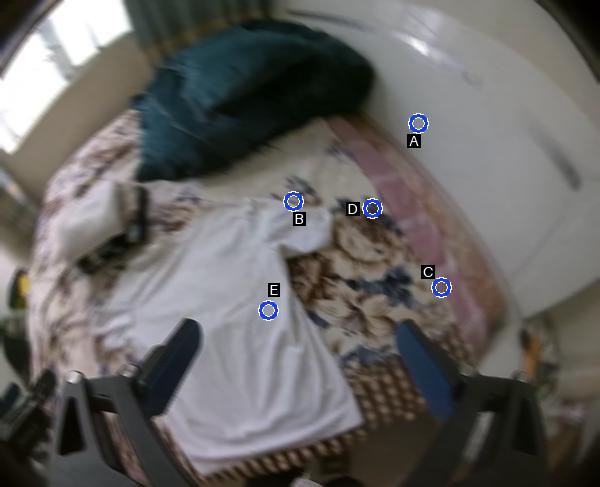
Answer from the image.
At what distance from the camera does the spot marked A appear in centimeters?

approximately 57.1 centimeters

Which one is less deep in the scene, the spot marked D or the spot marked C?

the spot marked C

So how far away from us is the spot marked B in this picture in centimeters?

approximately 63.4 centimeters

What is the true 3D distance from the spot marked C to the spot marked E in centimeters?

approximately 43.8 centimeters

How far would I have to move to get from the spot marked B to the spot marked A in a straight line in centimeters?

approximately 47.7 centimeters

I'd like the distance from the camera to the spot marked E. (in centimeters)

approximately 50.5 centimeters

